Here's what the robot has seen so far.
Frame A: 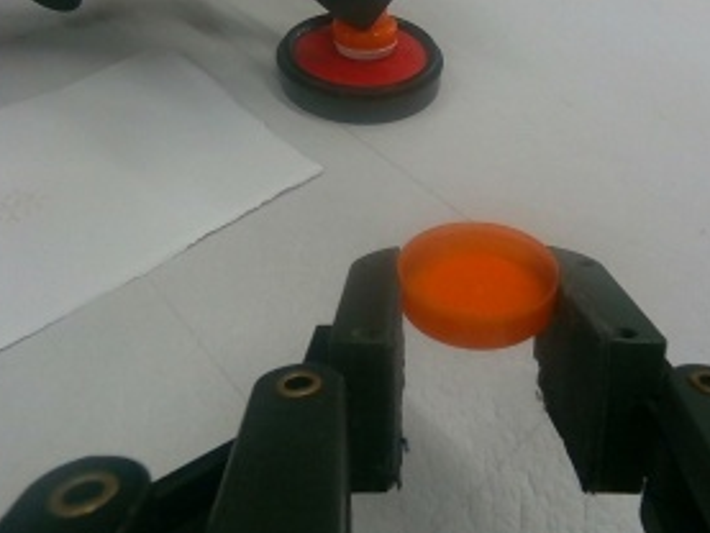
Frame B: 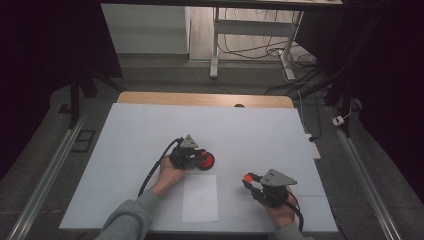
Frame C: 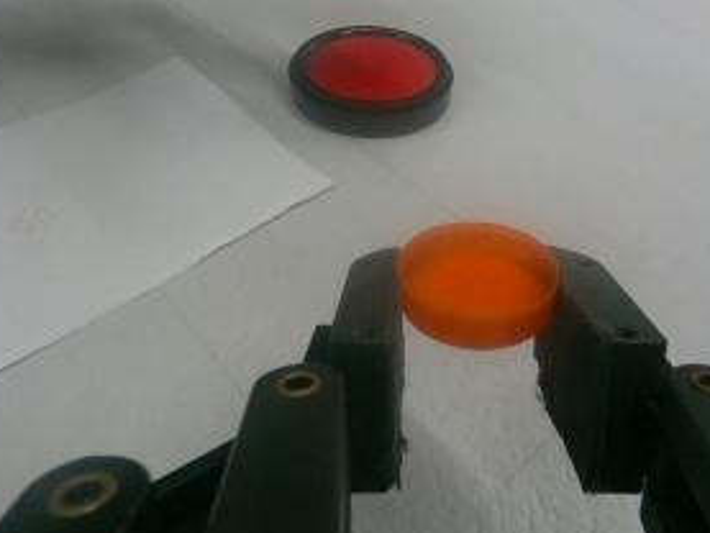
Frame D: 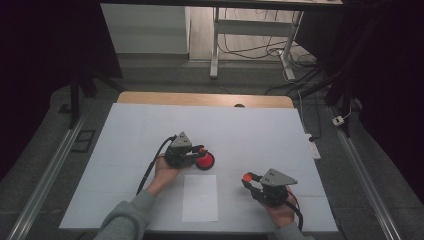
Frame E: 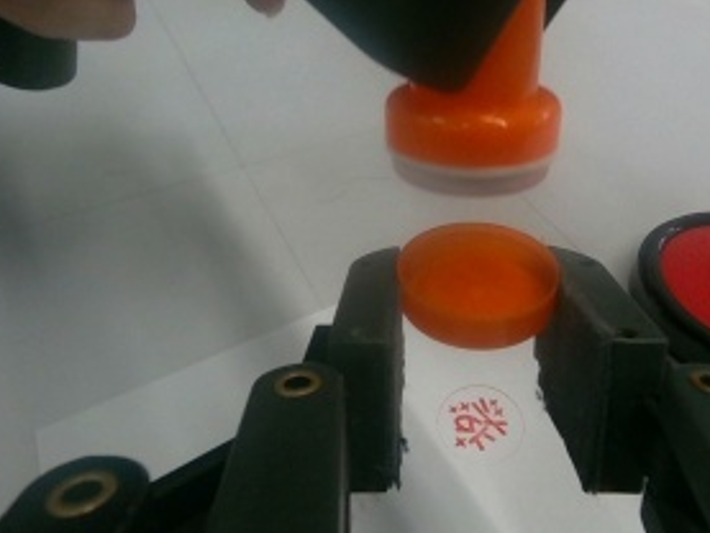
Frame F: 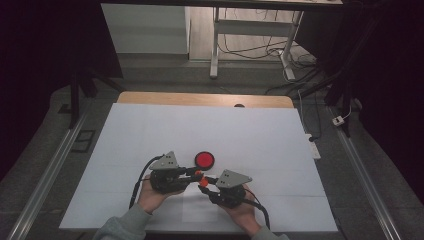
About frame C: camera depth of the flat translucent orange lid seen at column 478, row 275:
8.5 centimetres
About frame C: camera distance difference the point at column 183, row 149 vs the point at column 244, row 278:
4.2 centimetres
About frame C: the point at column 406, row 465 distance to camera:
13.5 centimetres
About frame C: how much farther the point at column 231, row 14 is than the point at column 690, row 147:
7.2 centimetres
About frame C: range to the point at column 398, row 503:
12.9 centimetres
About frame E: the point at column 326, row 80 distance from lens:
28.8 centimetres
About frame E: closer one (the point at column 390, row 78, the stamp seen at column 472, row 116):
the stamp seen at column 472, row 116
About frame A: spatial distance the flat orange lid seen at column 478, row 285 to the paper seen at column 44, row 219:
15.6 centimetres
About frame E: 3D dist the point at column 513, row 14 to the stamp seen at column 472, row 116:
1.3 centimetres
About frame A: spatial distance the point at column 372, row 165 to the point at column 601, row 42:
15.3 centimetres
